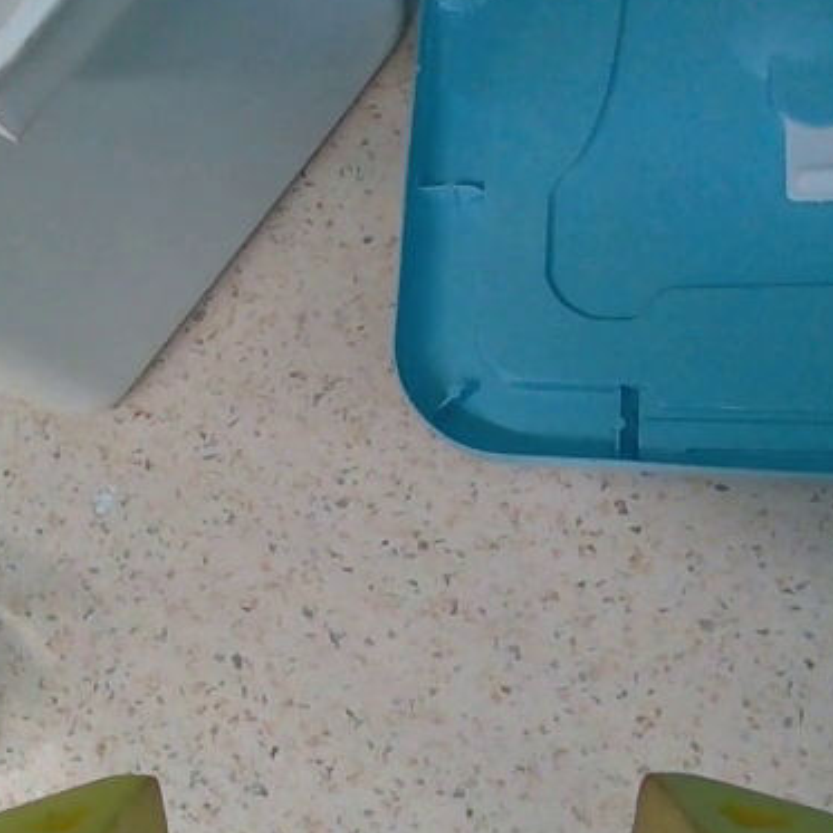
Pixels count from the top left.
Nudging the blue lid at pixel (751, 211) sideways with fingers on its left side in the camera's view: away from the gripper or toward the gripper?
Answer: away from the gripper
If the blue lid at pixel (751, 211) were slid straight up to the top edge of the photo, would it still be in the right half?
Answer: yes
